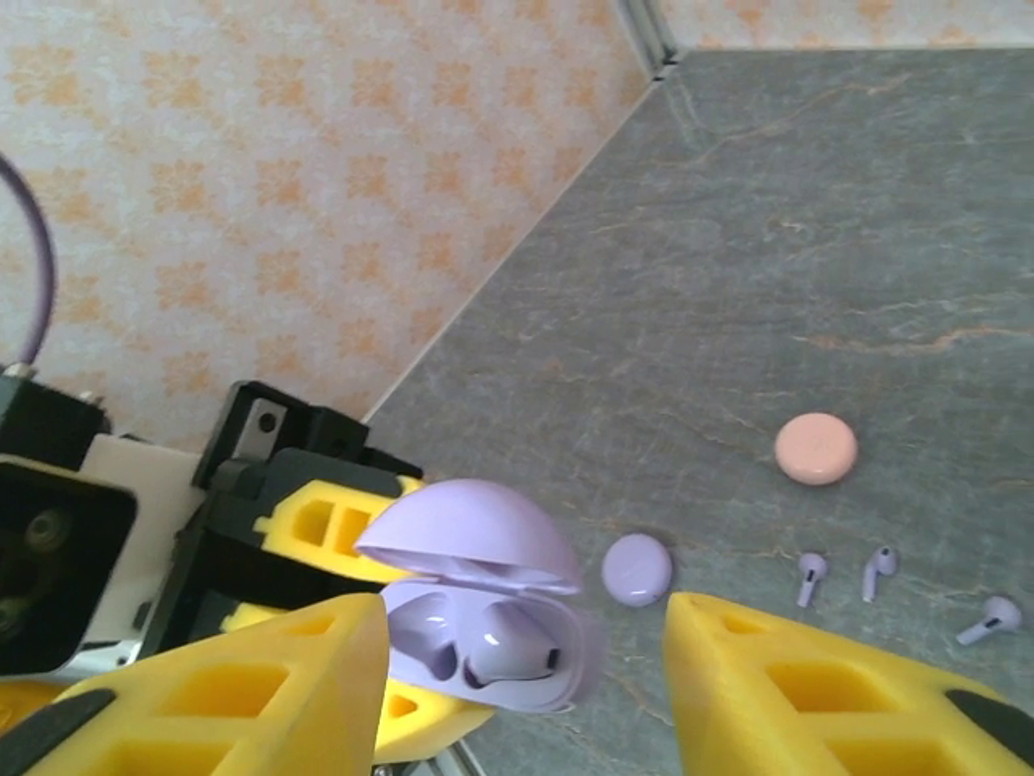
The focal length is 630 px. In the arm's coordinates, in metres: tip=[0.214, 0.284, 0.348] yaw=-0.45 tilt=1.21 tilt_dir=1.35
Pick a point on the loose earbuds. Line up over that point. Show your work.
Loose earbuds: at (881, 568)
Spot straight below the gripper: (607, 666)
Gap right in the picture ~ 0.044 m
Gap up in the picture ~ 0.116 m
Picture right, in the arm's axes = (cos(yaw), sin(yaw)) = (cos(-0.45), sin(-0.45)) = (0.900, -0.435)
Picture up, in the arm's axes = (-sin(yaw), cos(yaw)) = (0.435, 0.900)
Move = gap right * picture right + gap up * picture up = 0.044 * (0.900, -0.435) + 0.116 * (0.435, 0.900) = (0.090, 0.085) m
Target = tip + move = (0.214, 0.284) + (0.090, 0.085) = (0.304, 0.369) m
Length of the move = sqrt(0.090**2 + 0.085**2) = 0.124 m
Lined up before the move (within 0.02 m)? 0.124 >= 0.02, so no
